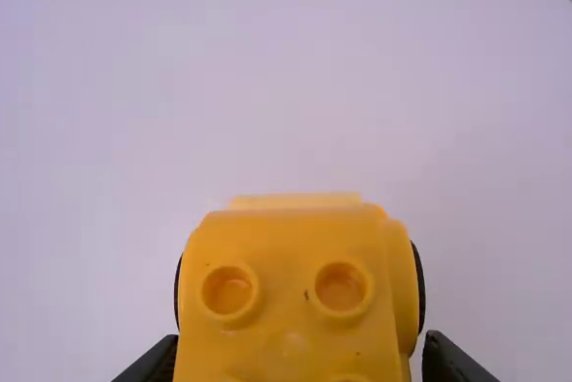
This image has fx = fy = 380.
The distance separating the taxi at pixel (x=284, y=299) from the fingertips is 31 millimeters.
